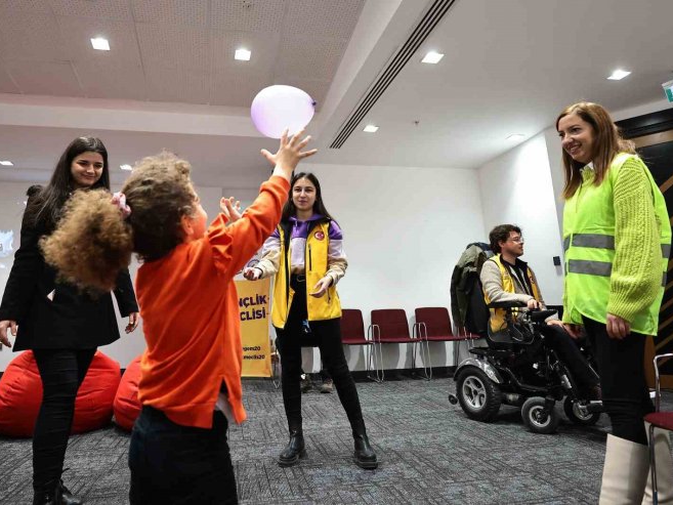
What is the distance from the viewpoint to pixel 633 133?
4.64 meters

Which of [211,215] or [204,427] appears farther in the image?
[211,215]

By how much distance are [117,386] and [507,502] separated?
8.80 ft

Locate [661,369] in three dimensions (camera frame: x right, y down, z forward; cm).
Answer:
(338, 122, 428)

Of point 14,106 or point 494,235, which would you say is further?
point 14,106

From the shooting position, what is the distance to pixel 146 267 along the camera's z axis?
90 centimetres

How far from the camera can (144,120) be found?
469 centimetres

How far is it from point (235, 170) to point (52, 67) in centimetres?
260

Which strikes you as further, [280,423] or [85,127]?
[85,127]

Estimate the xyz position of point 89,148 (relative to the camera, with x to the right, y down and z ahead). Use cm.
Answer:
(-99, -42, 159)

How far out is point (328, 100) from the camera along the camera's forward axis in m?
4.77

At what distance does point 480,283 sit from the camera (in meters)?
3.06

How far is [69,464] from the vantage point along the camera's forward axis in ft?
6.98

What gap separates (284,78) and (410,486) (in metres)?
4.08

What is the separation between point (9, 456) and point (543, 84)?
5.22 metres

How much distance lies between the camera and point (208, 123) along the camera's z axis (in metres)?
4.85

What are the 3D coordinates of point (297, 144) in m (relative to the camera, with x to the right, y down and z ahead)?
(-0.10, -0.28, 1.05)

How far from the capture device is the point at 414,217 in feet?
20.6

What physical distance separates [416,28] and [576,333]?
2.67 metres

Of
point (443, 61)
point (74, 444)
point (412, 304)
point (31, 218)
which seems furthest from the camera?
point (412, 304)

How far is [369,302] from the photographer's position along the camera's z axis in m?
5.87

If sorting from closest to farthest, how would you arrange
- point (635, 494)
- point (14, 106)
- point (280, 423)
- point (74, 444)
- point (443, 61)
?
point (635, 494)
point (74, 444)
point (280, 423)
point (443, 61)
point (14, 106)

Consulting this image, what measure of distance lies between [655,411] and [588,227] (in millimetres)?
584
